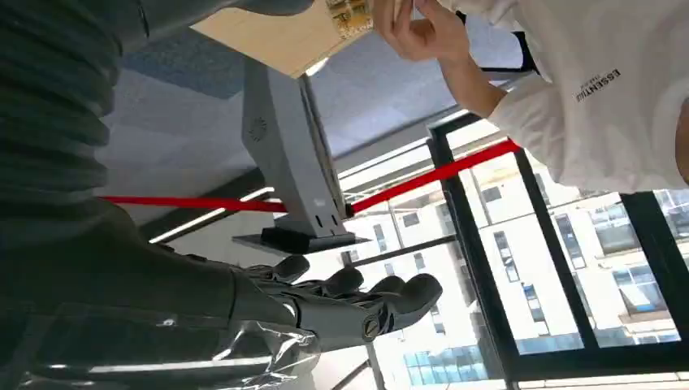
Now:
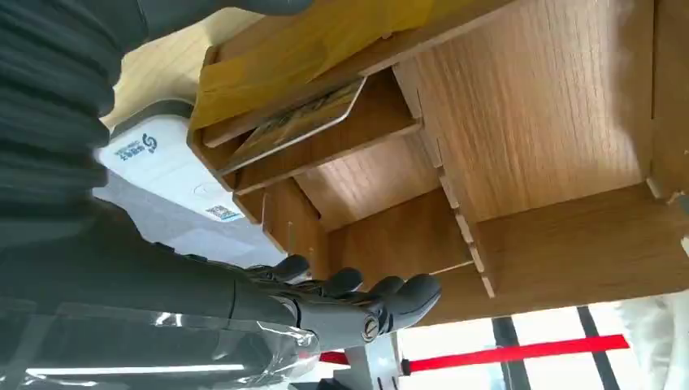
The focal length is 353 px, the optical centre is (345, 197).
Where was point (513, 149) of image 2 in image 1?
out of view
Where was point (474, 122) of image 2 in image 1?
out of view
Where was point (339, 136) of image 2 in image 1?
out of view
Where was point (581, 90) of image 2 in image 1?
out of view
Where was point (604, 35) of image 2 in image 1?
out of view
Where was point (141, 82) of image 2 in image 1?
out of view
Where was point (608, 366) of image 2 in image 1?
[535, 184]
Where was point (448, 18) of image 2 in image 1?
out of view
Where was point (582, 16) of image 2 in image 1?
out of view
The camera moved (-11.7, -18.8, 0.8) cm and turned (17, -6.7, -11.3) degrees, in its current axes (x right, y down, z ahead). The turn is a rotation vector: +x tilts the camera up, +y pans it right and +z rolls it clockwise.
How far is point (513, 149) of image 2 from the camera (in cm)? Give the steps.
Match in image 1: out of view, so can't triangulate
Depth ≈ 19.6 cm
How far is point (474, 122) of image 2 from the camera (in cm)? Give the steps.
Match in image 1: out of view, so can't triangulate
Depth ≈ 18.8 cm
